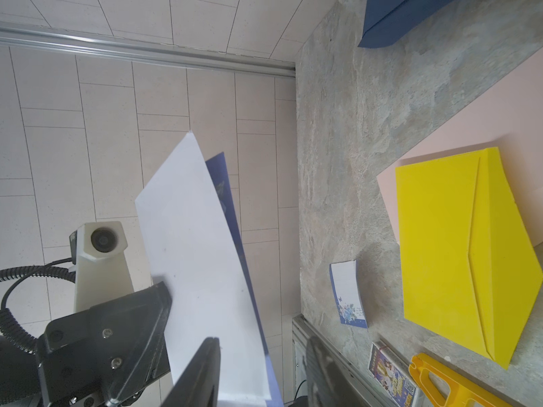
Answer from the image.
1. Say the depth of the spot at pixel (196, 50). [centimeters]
The spot at pixel (196, 50) sits about 61.3 centimeters away.
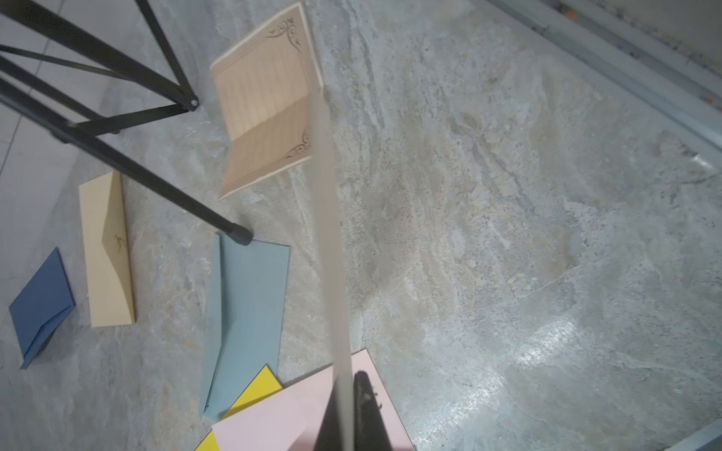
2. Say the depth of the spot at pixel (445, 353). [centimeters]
The spot at pixel (445, 353) sits about 22.4 centimeters away.
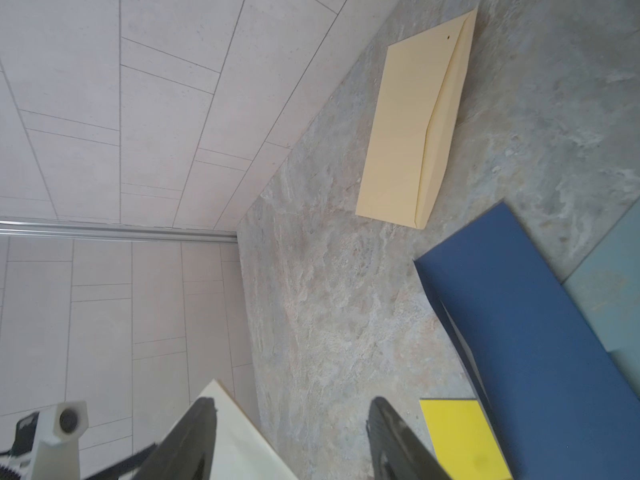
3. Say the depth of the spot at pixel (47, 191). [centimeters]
The spot at pixel (47, 191) sits about 51.0 centimeters away.
